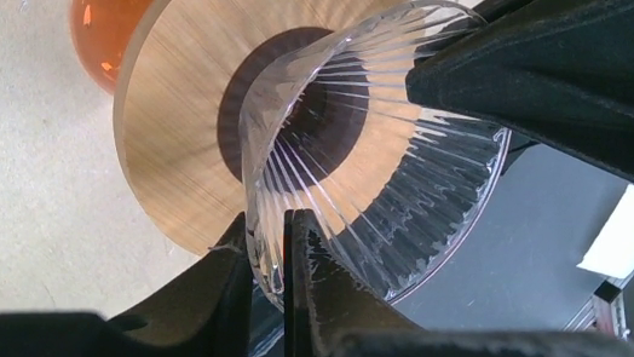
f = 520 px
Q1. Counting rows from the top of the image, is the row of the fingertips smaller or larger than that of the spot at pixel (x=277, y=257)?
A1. smaller

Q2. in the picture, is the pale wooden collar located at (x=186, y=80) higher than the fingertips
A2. yes

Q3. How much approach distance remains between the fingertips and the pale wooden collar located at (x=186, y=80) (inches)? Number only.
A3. 1.3

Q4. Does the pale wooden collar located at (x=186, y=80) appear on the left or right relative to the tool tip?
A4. left

